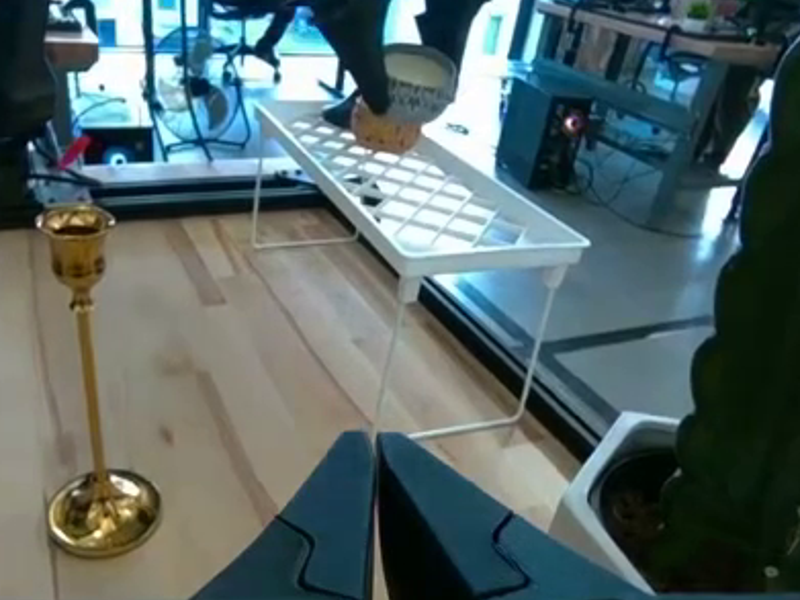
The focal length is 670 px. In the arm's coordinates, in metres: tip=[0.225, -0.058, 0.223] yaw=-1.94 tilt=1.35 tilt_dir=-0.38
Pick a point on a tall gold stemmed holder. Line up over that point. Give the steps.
Tall gold stemmed holder: at (103, 515)
Going straight down, the gripper lands: below the image
Offset right in the image ≈ -0.125 m
Offset up in the image ≈ 0.188 m
Image right, in the arm's axes = (cos(yaw), sin(yaw)) = (cos(-1.94), sin(-1.94)) = (-0.361, -0.933)
Image up, in the arm's axes = (-sin(yaw), cos(yaw)) = (0.933, -0.361)
Move = offset right · image right + offset up · image up = -0.125 · (-0.361, -0.933) + 0.188 · (0.933, -0.361) = (0.221, 0.049) m
Goal = tip + move = (0.225, -0.058) + (0.221, 0.049) = (0.446, -0.009) m
Length of the move = √(0.221² + 0.049²) = 0.226 m
Lined up before the move (within 0.02 m)? 0.226 ≥ 0.02, so no
